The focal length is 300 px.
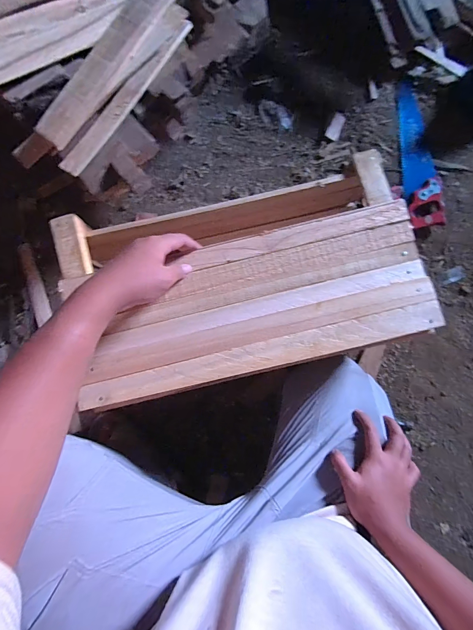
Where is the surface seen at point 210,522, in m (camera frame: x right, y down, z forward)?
(-0.037, 0.289, 0.422)

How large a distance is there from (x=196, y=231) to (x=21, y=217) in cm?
61.4

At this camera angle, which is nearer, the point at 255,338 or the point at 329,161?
the point at 255,338

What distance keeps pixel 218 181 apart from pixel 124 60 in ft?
1.30

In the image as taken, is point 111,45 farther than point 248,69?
No

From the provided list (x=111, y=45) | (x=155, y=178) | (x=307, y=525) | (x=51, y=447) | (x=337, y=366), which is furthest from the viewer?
(x=155, y=178)

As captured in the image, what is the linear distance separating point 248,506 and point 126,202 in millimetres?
747

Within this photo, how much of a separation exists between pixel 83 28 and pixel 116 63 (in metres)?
0.06

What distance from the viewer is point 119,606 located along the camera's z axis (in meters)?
0.32

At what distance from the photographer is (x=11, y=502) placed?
256 millimetres

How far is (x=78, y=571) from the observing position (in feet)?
0.99

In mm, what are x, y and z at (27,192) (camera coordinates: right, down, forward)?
(-566, -333, 819)

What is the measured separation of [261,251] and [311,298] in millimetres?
102

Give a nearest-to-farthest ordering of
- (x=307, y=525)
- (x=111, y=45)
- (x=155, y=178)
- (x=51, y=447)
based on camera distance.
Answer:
(x=51, y=447)
(x=307, y=525)
(x=111, y=45)
(x=155, y=178)

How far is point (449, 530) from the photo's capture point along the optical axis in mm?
694

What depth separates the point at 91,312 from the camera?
318 mm

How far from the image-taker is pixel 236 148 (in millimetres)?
836

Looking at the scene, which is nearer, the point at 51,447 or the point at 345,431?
the point at 51,447

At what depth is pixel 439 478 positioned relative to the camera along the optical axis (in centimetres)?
71.4

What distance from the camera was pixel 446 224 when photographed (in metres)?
0.78

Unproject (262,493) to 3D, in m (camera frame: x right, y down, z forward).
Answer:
(0.039, 0.268, 0.455)

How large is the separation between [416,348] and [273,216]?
0.52 m

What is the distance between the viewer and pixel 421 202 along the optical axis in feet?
2.59
